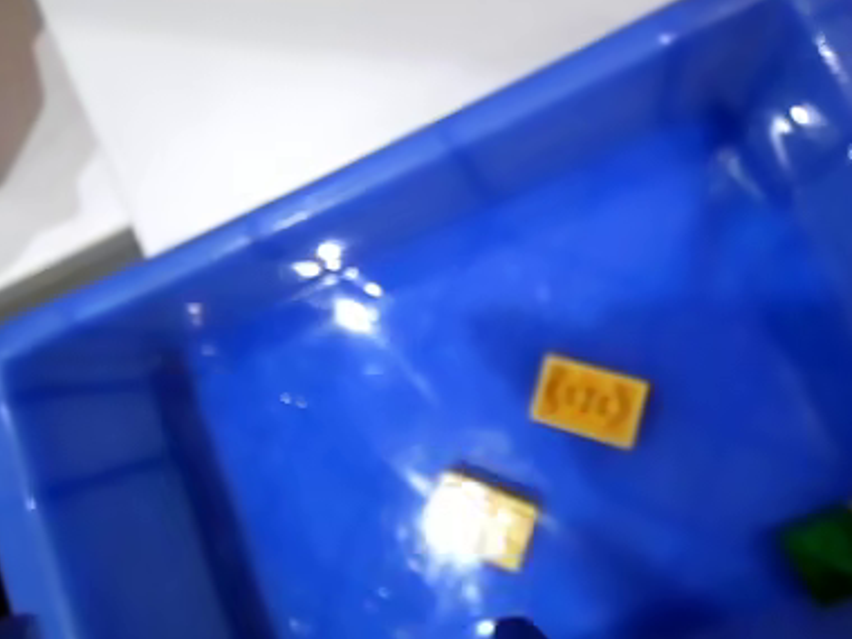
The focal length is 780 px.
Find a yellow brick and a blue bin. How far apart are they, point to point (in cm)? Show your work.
Yellow brick: at (588, 400), depth ≈ 20.5 cm
Blue bin: at (727, 207), depth ≈ 20.6 cm
Gap in the image plane ≈ 6.3 cm
Depth gap = 20.6 - 20.5 = 0.1 cm
Total distance = √(gap in the image plane² + depth gap²) = √(6.3² + 0.1²) = 6.3 cm
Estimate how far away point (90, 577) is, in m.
0.19
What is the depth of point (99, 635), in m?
0.19
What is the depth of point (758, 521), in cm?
19.9
